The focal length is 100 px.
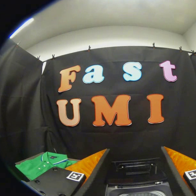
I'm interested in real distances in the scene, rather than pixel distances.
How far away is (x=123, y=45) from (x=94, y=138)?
1.298 metres

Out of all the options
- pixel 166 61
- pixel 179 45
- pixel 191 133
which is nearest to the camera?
pixel 191 133

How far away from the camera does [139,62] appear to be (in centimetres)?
101.2

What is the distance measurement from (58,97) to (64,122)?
33.7cm

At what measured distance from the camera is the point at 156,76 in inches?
36.12

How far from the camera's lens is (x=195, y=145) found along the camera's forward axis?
614 millimetres

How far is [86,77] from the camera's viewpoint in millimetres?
1148

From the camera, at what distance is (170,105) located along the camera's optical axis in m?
0.813

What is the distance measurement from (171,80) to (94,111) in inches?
34.05

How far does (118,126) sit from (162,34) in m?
2.076

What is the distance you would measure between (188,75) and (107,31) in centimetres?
163.8

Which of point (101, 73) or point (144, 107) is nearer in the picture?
point (144, 107)

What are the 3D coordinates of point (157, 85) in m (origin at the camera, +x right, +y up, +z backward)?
(0.565, 0.151, -0.892)

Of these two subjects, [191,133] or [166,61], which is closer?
[191,133]

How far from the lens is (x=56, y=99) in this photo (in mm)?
1220

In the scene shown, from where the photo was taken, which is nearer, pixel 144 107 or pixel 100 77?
pixel 144 107

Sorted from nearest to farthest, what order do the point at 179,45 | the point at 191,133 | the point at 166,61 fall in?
the point at 191,133 → the point at 166,61 → the point at 179,45

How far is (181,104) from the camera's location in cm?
77.6

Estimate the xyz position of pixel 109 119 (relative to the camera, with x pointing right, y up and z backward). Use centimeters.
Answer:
(10.3, -23.2, -95.5)

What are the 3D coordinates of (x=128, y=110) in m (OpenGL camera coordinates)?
(0.273, -0.136, -0.920)

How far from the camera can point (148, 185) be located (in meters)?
0.360

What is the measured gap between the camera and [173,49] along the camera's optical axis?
949 millimetres

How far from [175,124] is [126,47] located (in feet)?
3.750
